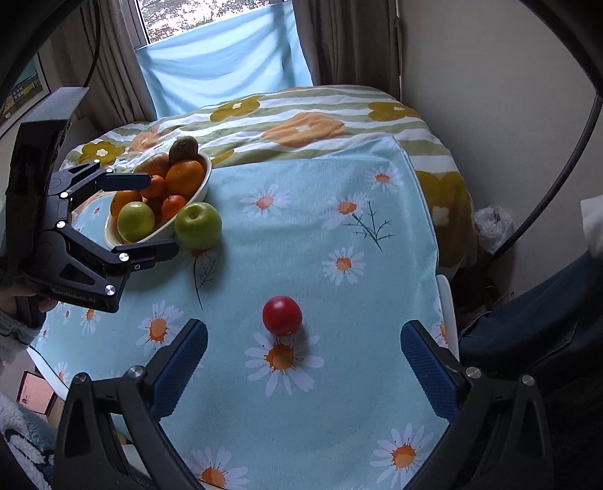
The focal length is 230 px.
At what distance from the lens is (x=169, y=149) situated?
2.662 ft

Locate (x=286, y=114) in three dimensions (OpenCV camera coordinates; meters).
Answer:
(-0.066, -0.580, 0.806)

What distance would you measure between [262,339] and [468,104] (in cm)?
93.0

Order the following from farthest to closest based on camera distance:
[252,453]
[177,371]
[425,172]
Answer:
1. [425,172]
2. [252,453]
3. [177,371]

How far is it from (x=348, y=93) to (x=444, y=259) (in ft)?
2.93

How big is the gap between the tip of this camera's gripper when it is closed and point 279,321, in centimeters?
4.4

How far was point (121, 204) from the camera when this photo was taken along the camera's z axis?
0.833 ft

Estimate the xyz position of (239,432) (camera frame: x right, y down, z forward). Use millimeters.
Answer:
(-50, 140, 141)

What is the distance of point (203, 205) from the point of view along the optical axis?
222mm

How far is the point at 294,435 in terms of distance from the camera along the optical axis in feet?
0.45

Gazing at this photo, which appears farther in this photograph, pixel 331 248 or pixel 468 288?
pixel 468 288

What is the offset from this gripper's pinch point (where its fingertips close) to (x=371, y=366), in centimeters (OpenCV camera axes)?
(5.3, 4.8, 3.1)

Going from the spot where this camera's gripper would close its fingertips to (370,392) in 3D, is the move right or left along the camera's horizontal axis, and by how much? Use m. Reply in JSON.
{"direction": "right", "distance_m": 0.050}

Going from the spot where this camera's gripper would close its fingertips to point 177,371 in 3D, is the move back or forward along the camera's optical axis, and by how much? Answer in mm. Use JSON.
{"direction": "back", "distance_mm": 53}

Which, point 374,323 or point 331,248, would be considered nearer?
point 374,323

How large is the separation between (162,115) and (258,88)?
29.62 inches

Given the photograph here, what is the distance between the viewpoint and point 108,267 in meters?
0.10

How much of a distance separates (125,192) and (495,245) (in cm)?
85.8

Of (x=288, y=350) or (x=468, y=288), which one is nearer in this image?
(x=288, y=350)

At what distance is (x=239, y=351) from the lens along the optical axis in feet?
0.59

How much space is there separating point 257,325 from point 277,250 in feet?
0.26

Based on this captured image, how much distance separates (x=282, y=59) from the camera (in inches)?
41.33

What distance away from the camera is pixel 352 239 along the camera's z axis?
0.748 feet

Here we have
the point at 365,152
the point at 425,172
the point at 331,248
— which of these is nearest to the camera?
the point at 331,248

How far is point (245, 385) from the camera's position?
16.4 centimetres

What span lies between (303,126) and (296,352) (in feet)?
2.50

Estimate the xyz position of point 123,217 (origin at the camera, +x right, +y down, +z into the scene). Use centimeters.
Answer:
(-22.4, -5.0, 22.4)
